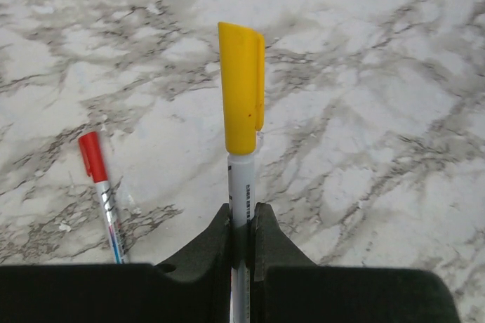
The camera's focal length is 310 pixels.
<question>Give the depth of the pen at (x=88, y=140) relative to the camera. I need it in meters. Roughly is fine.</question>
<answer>0.24</answer>
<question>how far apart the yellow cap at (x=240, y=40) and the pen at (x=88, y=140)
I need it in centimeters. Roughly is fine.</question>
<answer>20</answer>
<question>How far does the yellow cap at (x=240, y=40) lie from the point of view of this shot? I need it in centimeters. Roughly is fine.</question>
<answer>9</answer>
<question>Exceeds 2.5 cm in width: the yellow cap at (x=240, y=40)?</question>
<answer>no</answer>
